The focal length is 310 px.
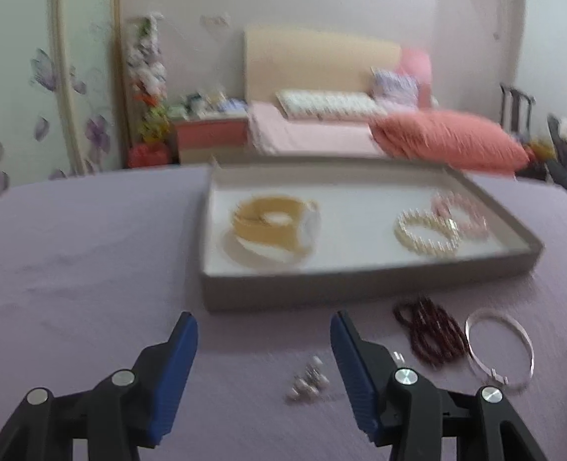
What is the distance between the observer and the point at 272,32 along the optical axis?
1.77 metres

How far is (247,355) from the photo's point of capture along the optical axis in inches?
6.78

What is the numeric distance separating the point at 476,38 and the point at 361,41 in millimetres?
1259

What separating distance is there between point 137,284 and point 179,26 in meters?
2.12

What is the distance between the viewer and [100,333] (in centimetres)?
17.2

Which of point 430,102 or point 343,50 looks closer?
point 343,50

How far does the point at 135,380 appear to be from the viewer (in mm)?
67

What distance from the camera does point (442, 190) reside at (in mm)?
382

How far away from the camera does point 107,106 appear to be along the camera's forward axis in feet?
5.16

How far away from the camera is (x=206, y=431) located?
0.13 meters

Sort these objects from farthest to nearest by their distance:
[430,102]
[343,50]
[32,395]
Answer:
[430,102] > [343,50] > [32,395]

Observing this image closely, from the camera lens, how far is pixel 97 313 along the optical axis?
0.19m

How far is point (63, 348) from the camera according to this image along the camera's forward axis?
0.510 feet

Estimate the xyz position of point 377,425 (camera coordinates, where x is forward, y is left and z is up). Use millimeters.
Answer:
(62, -24, -48)

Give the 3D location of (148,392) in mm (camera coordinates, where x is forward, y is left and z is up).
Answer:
(66, 35, -42)

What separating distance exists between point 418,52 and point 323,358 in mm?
2577

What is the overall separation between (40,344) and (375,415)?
216 millimetres

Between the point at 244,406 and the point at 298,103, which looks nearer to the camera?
the point at 244,406

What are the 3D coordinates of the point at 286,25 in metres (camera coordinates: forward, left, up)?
(1.796, -0.047, 1.439)

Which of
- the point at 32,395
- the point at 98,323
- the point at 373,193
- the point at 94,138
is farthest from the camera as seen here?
the point at 94,138

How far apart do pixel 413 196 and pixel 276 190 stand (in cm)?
17.2

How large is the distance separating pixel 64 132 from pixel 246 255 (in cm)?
138.0

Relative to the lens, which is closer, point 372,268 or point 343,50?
point 372,268
